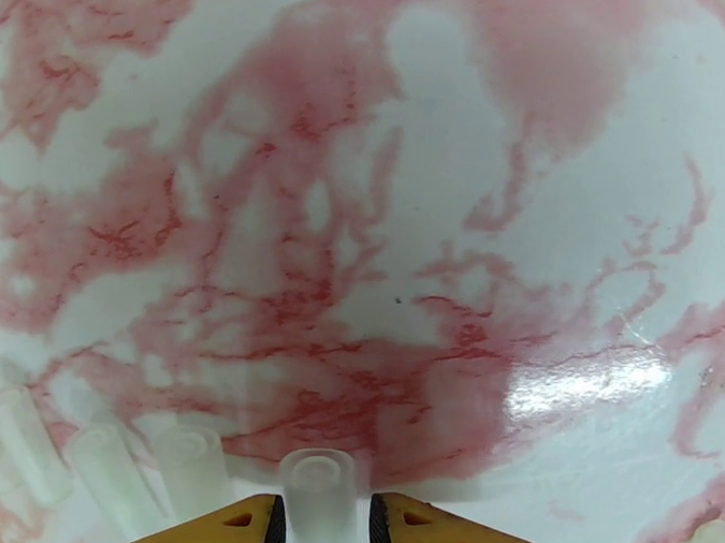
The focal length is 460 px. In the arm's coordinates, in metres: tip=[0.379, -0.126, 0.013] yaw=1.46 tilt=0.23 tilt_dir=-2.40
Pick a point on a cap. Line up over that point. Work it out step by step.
Cap: at (13, 414)
Where the gripper would land: (338, 511)
Gap right in the picture: about -0.096 m
Gap up in the picture: about 0.005 m
Picture right, in the arm's axes = (cos(yaw), sin(yaw)) = (cos(1.46), sin(1.46)) = (0.111, 0.994)
Picture up, in the arm's axes = (-sin(yaw), cos(yaw)) = (-0.994, 0.111)
Move = gap right * picture right + gap up * picture up = -0.096 * (0.111, 0.994) + 0.005 * (-0.994, 0.111) = (-0.016, -0.095) m
New position = tip + move = (0.379, -0.126) + (-0.016, -0.095) = (0.363, -0.221) m
Length of the move = sqrt((-0.016)^2 + (-0.095)^2) = 0.096 m
Lined up to begin with (within 0.02 m)? 0.096 >= 0.02, so no
